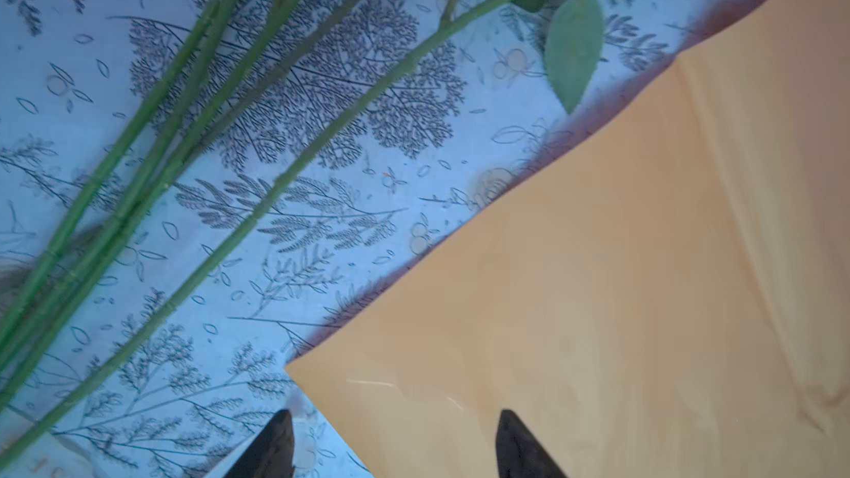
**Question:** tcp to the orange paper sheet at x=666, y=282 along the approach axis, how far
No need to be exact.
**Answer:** 5 in

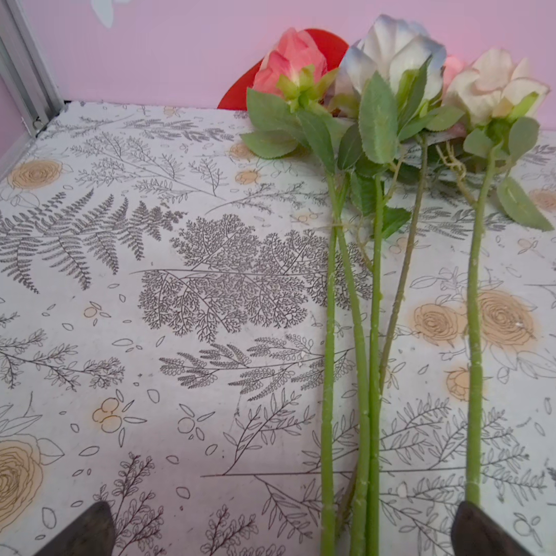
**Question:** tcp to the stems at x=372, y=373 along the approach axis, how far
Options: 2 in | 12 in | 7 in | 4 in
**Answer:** 4 in

